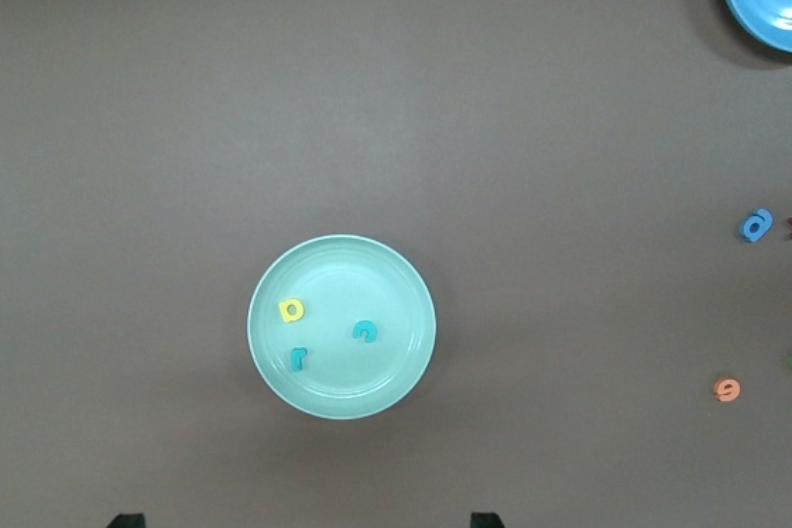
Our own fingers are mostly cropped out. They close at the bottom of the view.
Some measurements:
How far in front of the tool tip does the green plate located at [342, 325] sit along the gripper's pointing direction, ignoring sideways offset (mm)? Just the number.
434
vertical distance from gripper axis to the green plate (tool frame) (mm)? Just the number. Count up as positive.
16
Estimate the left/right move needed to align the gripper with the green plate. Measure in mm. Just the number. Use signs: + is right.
7
